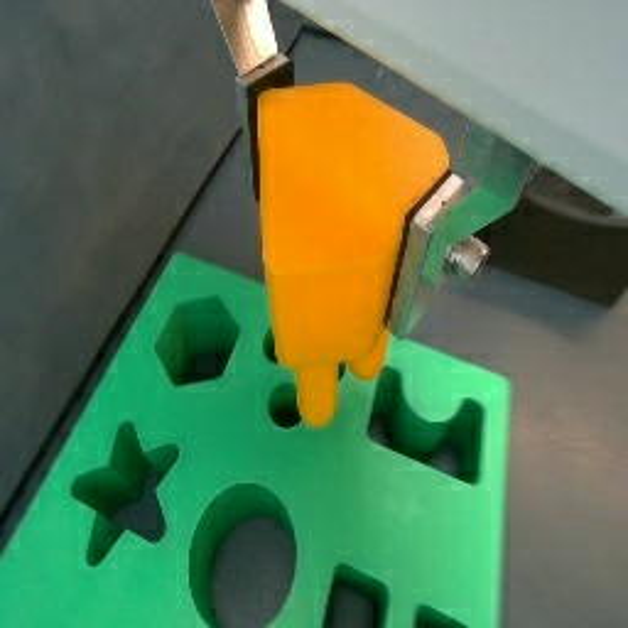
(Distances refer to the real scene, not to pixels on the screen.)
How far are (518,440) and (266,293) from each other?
0.187 metres

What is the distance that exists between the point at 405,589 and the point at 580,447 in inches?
6.37

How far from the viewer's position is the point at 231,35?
5.25 inches

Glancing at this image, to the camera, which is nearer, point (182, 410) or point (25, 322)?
point (182, 410)

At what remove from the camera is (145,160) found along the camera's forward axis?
0.331m

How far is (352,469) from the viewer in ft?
0.667

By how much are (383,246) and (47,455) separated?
10.30 inches

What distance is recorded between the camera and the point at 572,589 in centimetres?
22.0

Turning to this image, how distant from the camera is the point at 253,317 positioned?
9.75 inches

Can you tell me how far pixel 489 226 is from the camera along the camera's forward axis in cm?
30.9

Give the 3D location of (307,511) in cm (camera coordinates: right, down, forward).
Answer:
(0.1, 7.4, 19.4)

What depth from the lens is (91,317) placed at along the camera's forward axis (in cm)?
28.7

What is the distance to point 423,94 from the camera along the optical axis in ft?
1.464

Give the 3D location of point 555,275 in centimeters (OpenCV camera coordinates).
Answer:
(20.3, -2.5, 31.0)

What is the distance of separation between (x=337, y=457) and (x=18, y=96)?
0.271 meters

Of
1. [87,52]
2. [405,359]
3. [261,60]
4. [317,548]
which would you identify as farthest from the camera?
[87,52]

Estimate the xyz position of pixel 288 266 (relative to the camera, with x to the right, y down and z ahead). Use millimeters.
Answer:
(-5, -11, 108)

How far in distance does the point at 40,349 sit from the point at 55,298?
0.028 m

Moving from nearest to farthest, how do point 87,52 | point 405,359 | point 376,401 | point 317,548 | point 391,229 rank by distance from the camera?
1. point 391,229
2. point 317,548
3. point 405,359
4. point 376,401
5. point 87,52

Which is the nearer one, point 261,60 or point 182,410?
point 261,60

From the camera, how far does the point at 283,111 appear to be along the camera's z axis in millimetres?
135

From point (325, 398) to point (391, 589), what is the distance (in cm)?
7.7

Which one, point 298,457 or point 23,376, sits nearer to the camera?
point 298,457
